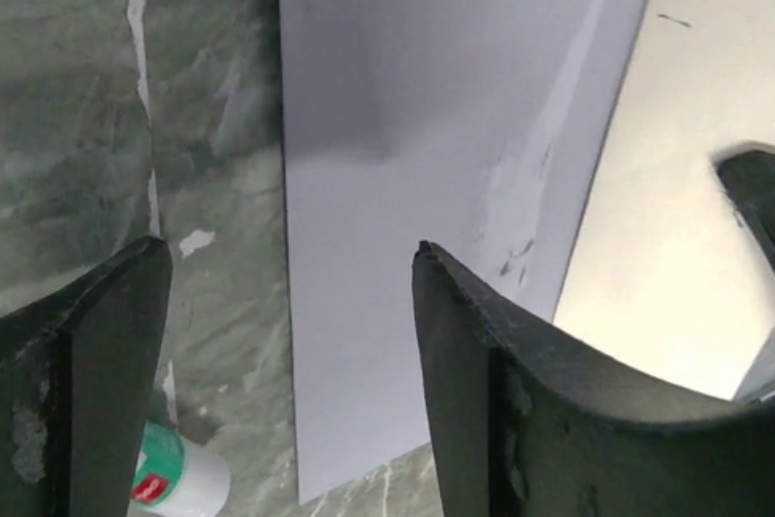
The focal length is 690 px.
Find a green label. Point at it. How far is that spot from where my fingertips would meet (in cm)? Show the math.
Where the fingertips would meet: at (289, 251), depth ≈ 14.9 cm
Green label: at (161, 445), depth ≈ 17.3 cm
Forward = object depth − fingertip depth = 17.3 − 14.9 = 2.4 cm
Right of the fingertips ≈ -3.3 cm
Down from the fingertips ≈ 5.2 cm
Straight-line distance = √(forward² + right² + down²) = √(2.4² + (-3.3)² + 5.2²) = 6.6 cm
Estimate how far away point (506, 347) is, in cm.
8.7
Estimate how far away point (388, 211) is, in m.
0.18
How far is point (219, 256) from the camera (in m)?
0.17
